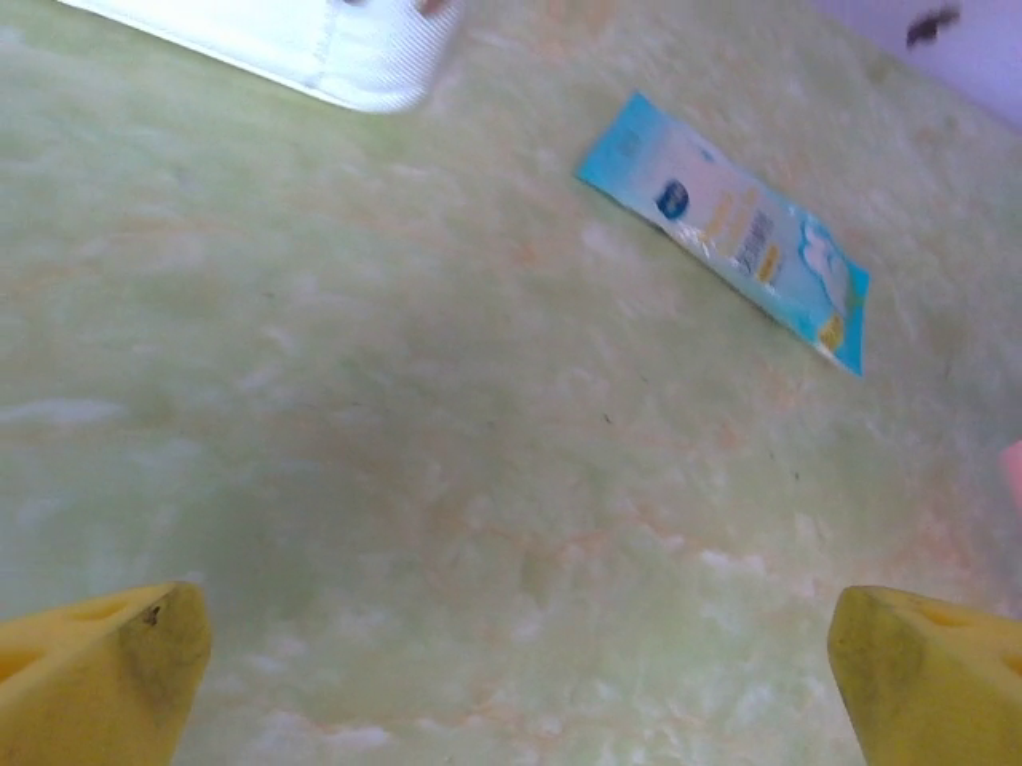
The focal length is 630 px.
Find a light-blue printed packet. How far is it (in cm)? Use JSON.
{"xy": [725, 232], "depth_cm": 30.9}
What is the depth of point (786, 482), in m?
0.291
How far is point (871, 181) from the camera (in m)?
0.434
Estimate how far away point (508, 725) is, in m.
0.197
